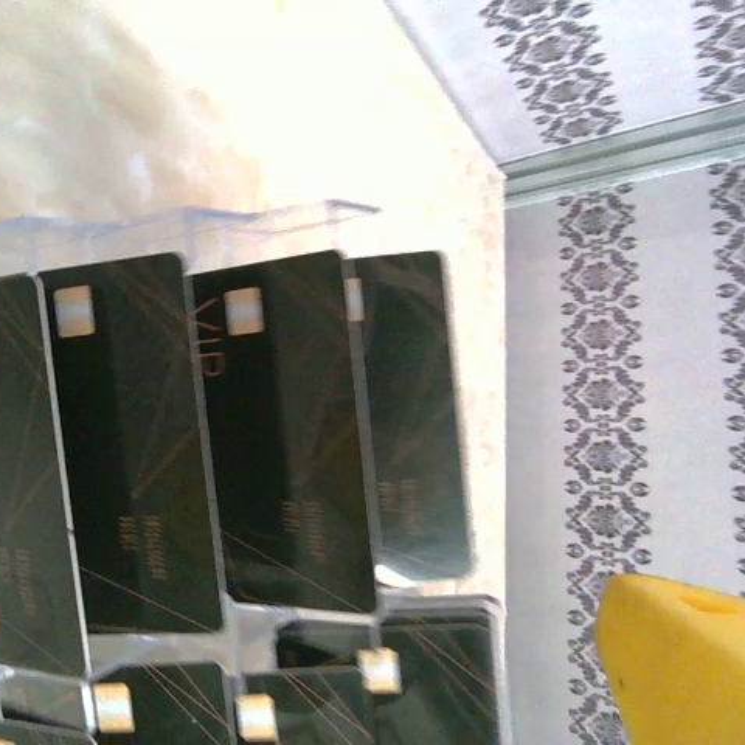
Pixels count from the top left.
(1) Sweeping your gaze down the frame from its upper edge, which would you notice first, the black credit card at pixel (132, 410) or the dark card at pixel (177, 689)?
Solution: the black credit card
(2) Moving sideways at a steady speed, the black credit card at pixel (132, 410) would exit the picture quickest by heading which way, right or left?
Solution: left
